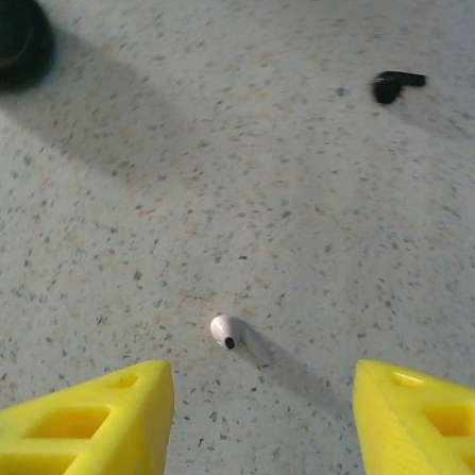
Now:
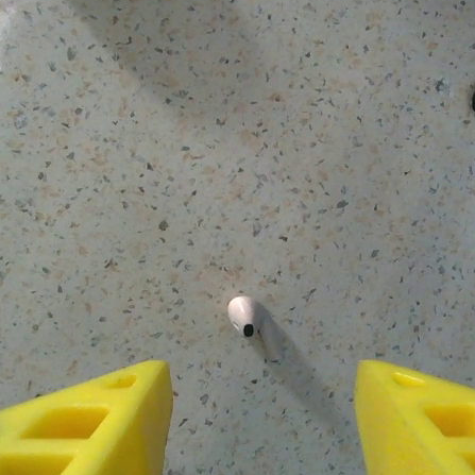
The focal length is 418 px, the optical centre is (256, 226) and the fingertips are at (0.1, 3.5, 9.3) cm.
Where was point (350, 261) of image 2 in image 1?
[308, 261]
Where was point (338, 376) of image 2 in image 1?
[329, 365]
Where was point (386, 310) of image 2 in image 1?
[355, 295]
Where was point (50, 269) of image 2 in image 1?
[52, 338]
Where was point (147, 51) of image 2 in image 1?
[87, 140]
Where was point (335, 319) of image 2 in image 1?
[310, 314]
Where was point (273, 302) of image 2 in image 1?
[250, 314]
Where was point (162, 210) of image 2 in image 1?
[132, 263]
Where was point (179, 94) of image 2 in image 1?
[121, 165]
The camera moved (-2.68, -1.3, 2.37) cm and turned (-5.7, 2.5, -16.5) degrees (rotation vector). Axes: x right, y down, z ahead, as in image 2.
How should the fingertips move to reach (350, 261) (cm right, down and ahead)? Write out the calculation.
Match in image 1: (308, 261)
Lens distortion: small
With the camera's turn undone = (308, 261) rotated by (5.7, -2.5, 16.5) degrees = (284, 230)
Disparity in x = 284 - 350 = -66 px
Pixels from centre = 284 - 256 = 28 px
Depth = (focal length * move right - pixels from centre * move ahead) / disparity = (418 * (-2.68) - 28 * 2.37) / (-66) = (-1120.24 - 66.36) / (-66) = -1186.6 / (-66) = 18.0 cm
Right of the camera = (x - centre x) * depth / focal length = (350 - 256) * 18.0 / 418 = 4.0 cm
Down from the camera = (y - centre y) * depth / focal length = (261 - 226) * 18.0 / 418 = 1.5 cm
From the fingertips = (right, down, depth) - fingertips = (4.0, 1.5, 18.0) - (0.1, 3.5, 9.3) = (3.9, -2.0, 8.7) cm
If I closed now, would that point be between the fingertips? no
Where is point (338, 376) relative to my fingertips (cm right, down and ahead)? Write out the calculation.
Match in image 1: (329, 365)
Lens distortion: small
With the camera's turn undone = (329, 365) rotated by (5.7, -2.5, 16.5) degrees = (274, 332)
Disparity in x = 274 - 338 = -64 px
Pixels from centre = 274 - 256 = 18 px
Depth = (focal length * move right - pixels from centre * move ahead) / disparity = (418 * (-2.68) - 18 * 2.37) / (-64) = (-1120.24 - 42.66) / (-64) = -1162.9 / (-64) = 18.2 cm
Right of the camera = (x - centre x) * depth / focal length = (338 - 256) * 18.2 / 418 = 3.6 cm
Down from the camera = (y - centre y) * depth / focal length = (376 - 226) * 18.2 / 418 = 6.5 cm
From the fingertips = (right, down, depth) - fingertips = (3.6, 6.5, 18.2) - (0.1, 3.5, 9.3) = (3.5, 3.0, 8.9) cm
If I closed now, would that point be between the fingertips? no
